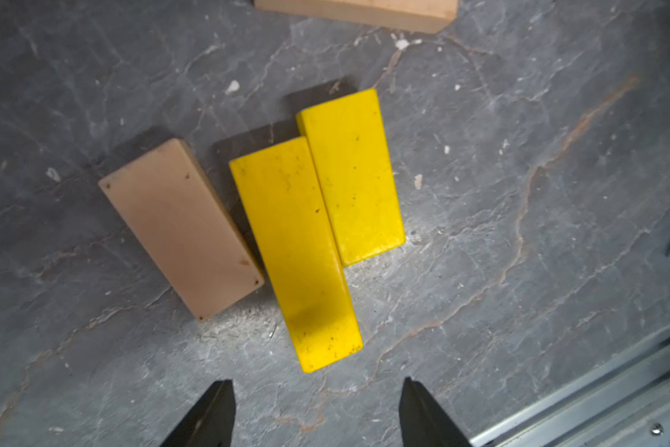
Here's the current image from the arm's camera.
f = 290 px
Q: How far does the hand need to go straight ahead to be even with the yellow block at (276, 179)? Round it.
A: Around 4 cm.
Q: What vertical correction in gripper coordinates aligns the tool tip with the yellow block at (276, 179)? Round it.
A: Up by 6 cm.
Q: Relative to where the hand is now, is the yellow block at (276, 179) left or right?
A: Left.
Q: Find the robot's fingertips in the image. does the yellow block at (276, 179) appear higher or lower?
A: Higher.
